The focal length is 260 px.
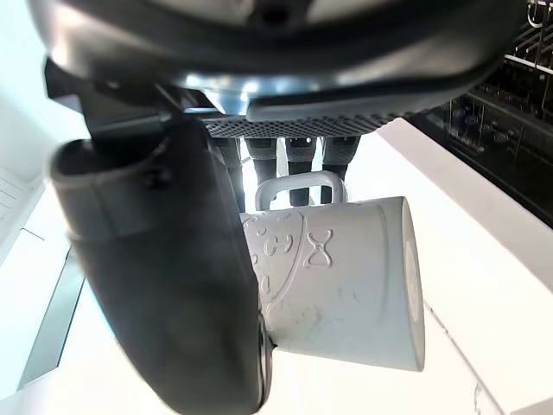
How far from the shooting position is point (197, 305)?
5.5cm

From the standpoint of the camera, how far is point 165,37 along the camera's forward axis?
0.133ft

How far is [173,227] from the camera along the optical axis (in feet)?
0.16

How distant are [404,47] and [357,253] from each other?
61mm

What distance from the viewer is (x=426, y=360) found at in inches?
26.10

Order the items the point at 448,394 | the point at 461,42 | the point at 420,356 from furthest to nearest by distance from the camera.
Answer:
the point at 448,394 → the point at 420,356 → the point at 461,42

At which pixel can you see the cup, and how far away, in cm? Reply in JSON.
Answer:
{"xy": [341, 279], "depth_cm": 8.6}

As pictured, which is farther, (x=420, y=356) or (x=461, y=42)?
(x=420, y=356)

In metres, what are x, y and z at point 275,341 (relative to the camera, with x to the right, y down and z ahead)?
(-0.001, 0.045, 0.090)

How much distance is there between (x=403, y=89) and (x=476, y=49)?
13 mm

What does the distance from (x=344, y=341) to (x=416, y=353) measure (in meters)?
0.02

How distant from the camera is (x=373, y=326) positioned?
0.264 ft

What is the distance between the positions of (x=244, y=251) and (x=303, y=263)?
3.5 cm

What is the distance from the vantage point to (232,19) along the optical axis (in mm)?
39

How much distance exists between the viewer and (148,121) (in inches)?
1.87

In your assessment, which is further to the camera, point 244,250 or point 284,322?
point 284,322

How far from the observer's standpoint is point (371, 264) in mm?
85

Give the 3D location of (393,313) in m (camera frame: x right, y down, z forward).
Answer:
(0.035, 0.031, 0.079)
